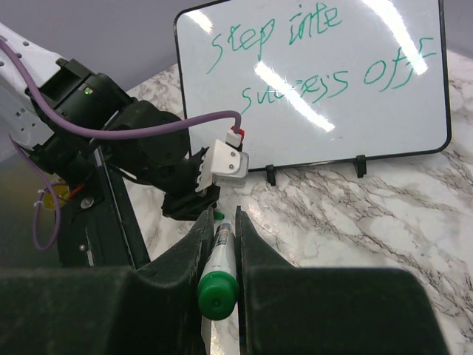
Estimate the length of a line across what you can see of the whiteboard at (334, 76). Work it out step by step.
Actual size ≈ 41.6 cm
Endpoints: (182, 89), (445, 67)
Size in pixels = √((445 - 182)² + (89 - 67)²) = 264 px
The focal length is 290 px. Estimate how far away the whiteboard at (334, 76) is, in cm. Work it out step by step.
Distance from the camera = focal length × actual size / size in pixels = 290 × 41.6 / 264 = 45.7 cm
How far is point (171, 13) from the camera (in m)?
0.78
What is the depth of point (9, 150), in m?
0.79
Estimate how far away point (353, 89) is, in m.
0.45
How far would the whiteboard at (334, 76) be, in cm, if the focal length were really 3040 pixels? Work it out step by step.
Distance from the camera = focal length × actual size / size in pixels = 3040 × 41.6 / 264 = 479.0 cm
